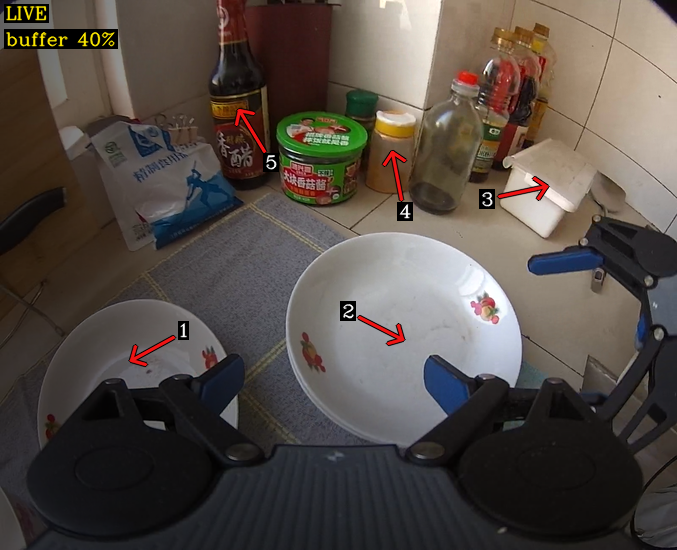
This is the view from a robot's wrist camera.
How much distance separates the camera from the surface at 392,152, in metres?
Around 0.349 metres.

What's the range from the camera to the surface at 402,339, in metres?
Around 0.250 metres.

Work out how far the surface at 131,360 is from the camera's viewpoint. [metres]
Around 0.218 metres.

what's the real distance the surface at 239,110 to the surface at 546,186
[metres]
Around 0.367 metres.

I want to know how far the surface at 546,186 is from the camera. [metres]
Around 0.309 metres.

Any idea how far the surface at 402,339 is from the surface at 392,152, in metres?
Around 0.223 metres.

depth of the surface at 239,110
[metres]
Around 0.294 metres.

